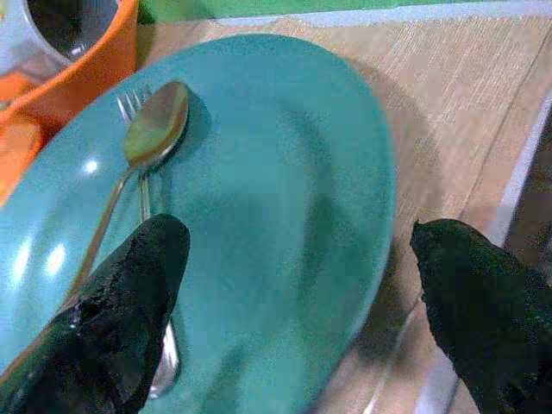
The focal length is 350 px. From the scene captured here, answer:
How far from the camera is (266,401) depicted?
10.2cm

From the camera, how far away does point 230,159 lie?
0.176 metres

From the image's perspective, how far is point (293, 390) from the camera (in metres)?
0.098

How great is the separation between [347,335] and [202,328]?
2.57 inches

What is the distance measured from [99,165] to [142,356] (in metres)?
0.174

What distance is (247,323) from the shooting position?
12.9cm

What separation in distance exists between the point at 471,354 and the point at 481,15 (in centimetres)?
15.9

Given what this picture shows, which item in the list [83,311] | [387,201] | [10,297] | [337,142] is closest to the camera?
[83,311]

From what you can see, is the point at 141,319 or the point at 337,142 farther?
the point at 337,142

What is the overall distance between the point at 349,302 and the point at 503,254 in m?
0.043

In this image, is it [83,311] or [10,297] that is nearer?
[83,311]

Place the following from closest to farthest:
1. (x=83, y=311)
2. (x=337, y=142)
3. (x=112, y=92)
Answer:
1. (x=83, y=311)
2. (x=337, y=142)
3. (x=112, y=92)

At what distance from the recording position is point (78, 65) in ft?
0.705

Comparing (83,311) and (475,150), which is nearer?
(83,311)

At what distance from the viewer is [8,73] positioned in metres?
0.232

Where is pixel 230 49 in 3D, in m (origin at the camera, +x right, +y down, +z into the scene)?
(-0.024, -0.082, 0.184)

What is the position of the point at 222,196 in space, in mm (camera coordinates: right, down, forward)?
(-27, -3, 169)

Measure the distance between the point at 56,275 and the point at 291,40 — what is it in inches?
6.87

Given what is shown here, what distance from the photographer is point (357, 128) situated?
0.128m

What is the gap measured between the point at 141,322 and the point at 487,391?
71mm

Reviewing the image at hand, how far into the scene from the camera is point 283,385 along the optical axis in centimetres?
10.2

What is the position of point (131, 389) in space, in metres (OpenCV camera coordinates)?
(-0.028, 0.036, 0.066)

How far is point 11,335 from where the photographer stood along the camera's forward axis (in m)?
0.173
